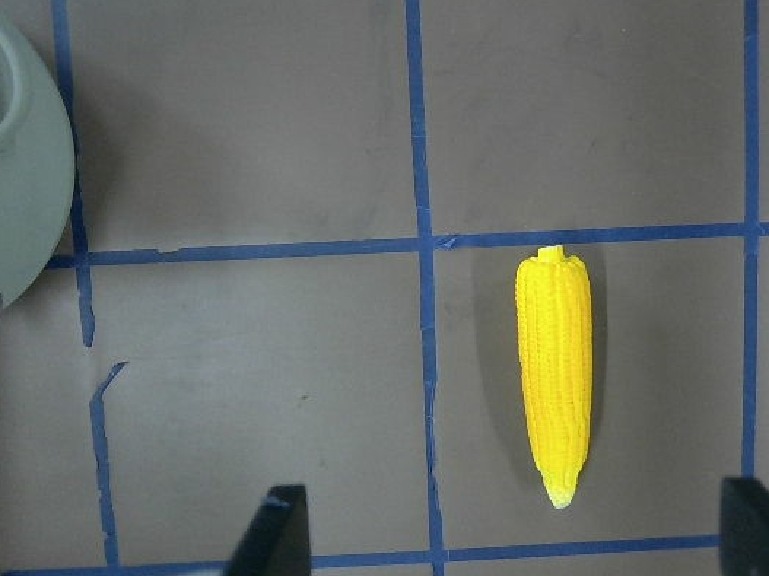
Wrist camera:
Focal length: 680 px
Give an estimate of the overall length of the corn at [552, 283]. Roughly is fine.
19 cm

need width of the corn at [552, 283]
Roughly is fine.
5 cm

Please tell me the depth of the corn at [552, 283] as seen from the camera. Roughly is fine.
45 cm

